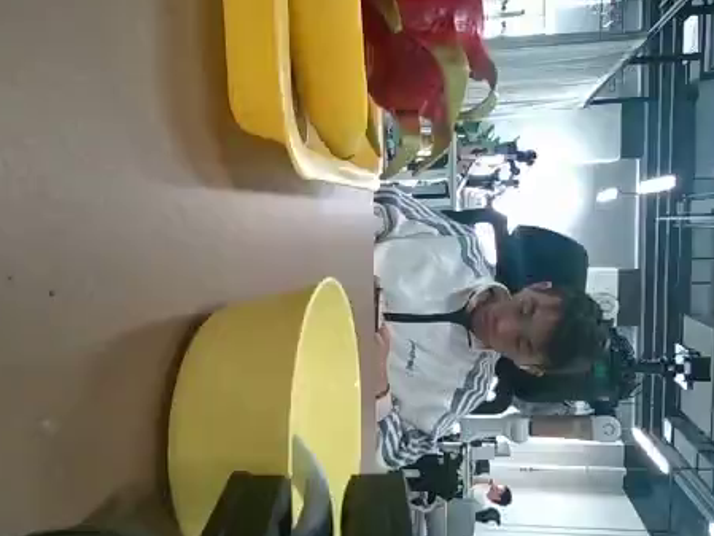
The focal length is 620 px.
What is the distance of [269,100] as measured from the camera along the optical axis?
0.804 feet

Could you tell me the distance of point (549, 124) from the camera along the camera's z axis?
604.9 cm

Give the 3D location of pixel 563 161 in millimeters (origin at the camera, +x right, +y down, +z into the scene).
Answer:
(2013, -1033, 6050)

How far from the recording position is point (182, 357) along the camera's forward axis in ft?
0.706

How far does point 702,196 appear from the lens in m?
5.839

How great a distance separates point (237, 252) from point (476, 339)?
3.672ft

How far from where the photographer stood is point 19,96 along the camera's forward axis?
5.57 inches

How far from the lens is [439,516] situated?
5014mm

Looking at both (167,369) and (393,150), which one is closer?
(167,369)

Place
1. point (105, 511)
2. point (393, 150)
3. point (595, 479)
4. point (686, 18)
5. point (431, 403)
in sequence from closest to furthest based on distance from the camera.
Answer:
point (105, 511) → point (393, 150) → point (431, 403) → point (686, 18) → point (595, 479)

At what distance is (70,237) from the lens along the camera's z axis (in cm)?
15.8

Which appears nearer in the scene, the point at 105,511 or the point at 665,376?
the point at 105,511

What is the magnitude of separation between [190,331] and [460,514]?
17.482ft

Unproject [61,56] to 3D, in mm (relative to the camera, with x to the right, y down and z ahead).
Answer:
(-74, -53, 157)

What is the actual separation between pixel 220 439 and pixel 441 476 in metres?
5.346

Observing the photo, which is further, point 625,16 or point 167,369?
point 625,16

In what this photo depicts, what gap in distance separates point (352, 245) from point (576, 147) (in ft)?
19.757

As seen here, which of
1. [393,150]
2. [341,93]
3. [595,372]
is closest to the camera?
[341,93]

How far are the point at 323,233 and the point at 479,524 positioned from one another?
20.850ft

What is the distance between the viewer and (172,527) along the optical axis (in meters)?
0.203

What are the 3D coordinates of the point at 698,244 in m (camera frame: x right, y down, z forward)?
(3.313, -0.229, 5.940)

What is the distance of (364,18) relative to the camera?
0.361 metres

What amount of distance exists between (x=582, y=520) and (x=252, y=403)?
260.15 inches
